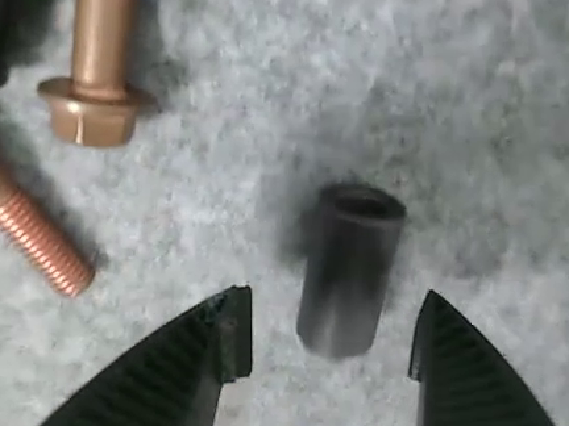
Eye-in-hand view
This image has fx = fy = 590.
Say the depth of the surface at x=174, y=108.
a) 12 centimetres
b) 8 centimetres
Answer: a) 12 centimetres
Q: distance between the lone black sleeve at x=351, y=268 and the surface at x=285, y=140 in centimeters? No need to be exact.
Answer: 3 centimetres
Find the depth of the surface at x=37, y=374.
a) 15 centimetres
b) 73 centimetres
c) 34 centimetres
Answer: a) 15 centimetres
